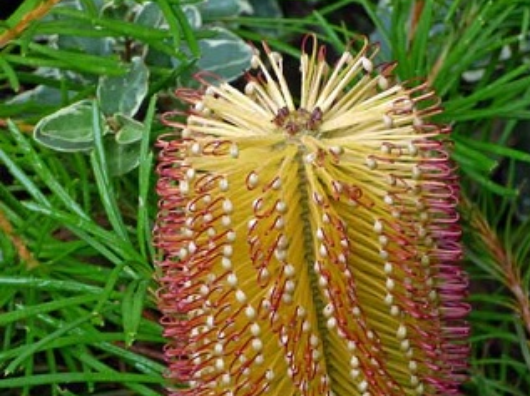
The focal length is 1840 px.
Prompt: Find the distance between the grey-green leaf at x=67, y=129 and the camera. A rough figure will do. Say it as you would aloud.
Response: Fifty-nine centimetres

Prompt: Check whether the grey-green leaf at x=67, y=129 measures more than 3 centimetres from side to side.
Response: No

